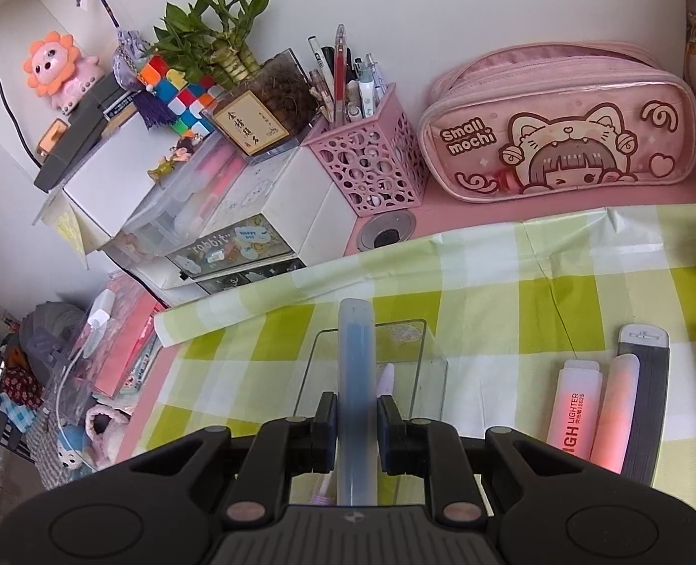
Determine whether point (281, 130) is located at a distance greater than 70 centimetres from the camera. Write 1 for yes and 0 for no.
0

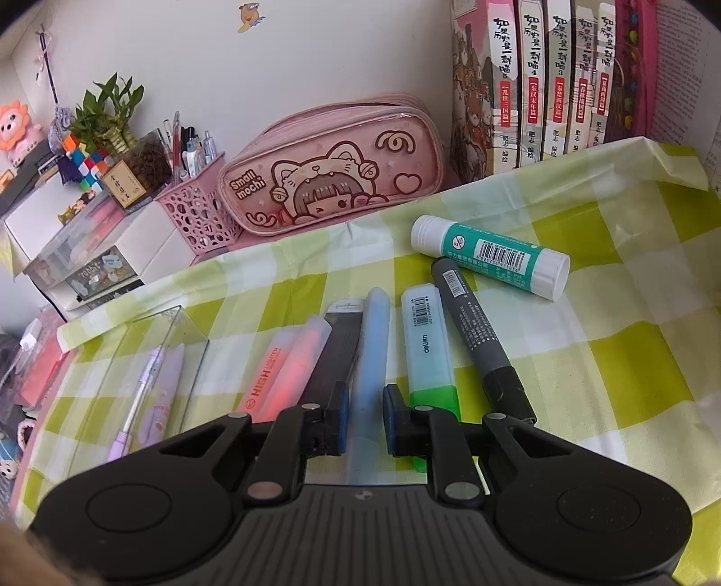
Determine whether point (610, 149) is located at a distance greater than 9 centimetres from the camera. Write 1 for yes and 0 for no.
1

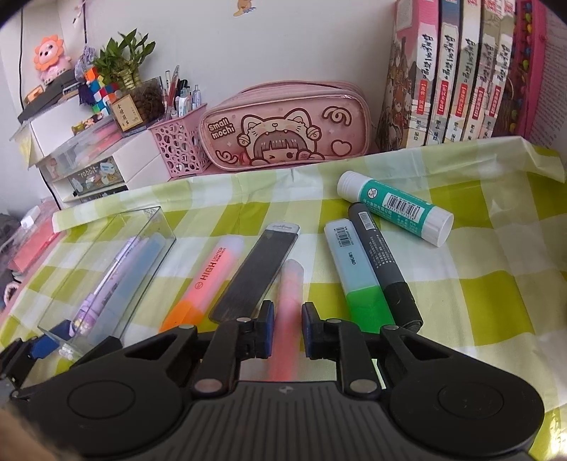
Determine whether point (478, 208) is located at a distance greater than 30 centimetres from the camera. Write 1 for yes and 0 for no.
0

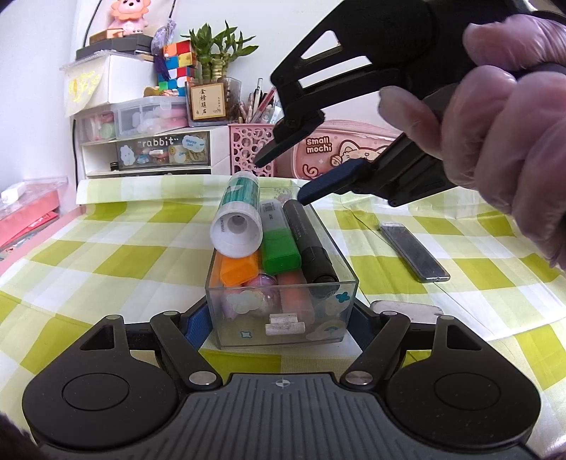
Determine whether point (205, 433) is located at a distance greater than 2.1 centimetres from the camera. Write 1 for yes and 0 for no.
1

